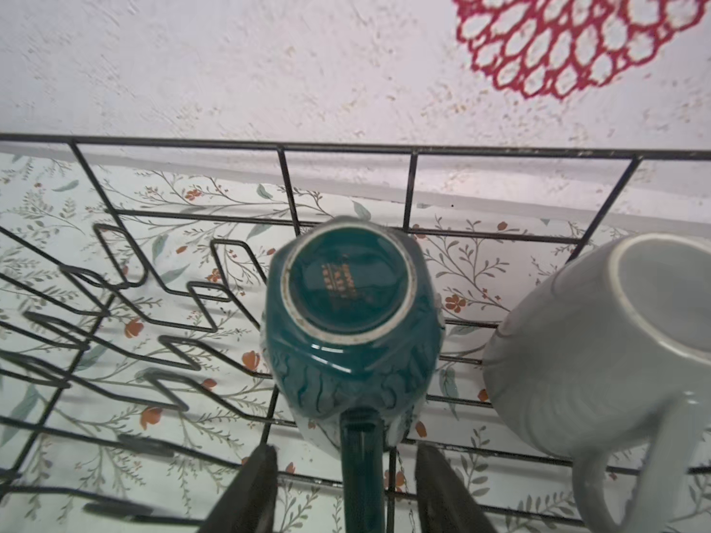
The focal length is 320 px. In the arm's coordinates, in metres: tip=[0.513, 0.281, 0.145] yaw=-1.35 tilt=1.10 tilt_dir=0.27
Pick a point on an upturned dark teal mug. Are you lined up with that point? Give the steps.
Upturned dark teal mug: pixel (347, 349)
Where the gripper would land if lowered straight down: (350, 470)
Error right in the picture ≈ 0.000 m
Error up in the picture ≈ 0.028 m
Picture right, in the arm's axes = (cos(yaw), sin(yaw)) = (cos(-1.35), sin(-1.35)) = (0.219, -0.976)
Picture up, in the arm's axes = (-sin(yaw), cos(yaw)) = (0.976, 0.219)
Move = error right · picture right + error up · picture up = 0.000 · (0.219, -0.976) + 0.028 · (0.976, 0.219) = (0.027, 0.006) m
Target = tip + move = (0.513, 0.281) + (0.027, 0.006) = (0.540, 0.287) m
Distance to move = √(0.027² + 0.006²) = 0.028 m
Lined up (within 0.02 m)? 0.028 ≥ 0.02, so no
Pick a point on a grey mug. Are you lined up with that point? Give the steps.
Grey mug: pixel (613, 358)
Where the gripper would land if lowered straight down: (350, 470)
Error right in the picture ≈ 0.097 m
Error up in the picture ≈ 0.035 m
Picture right, in the arm's axes = (cos(yaw), sin(yaw)) = (cos(-1.35), sin(-1.35)) = (0.219, -0.976)
Picture up, in the arm's axes = (-sin(yaw), cos(yaw)) = (0.976, 0.219)
Move = error right · picture right + error up · picture up = 0.097 · (0.219, -0.976) + 0.035 · (0.976, 0.219) = (0.055, -0.087) m
Target = tip + move = (0.513, 0.281) + (0.055, -0.087) = (0.568, 0.194) m
Distance to move = √(0.055² + (-0.087)²) = 0.103 m
Lined up (within 0.02 m)? 0.103 ≥ 0.02, so no
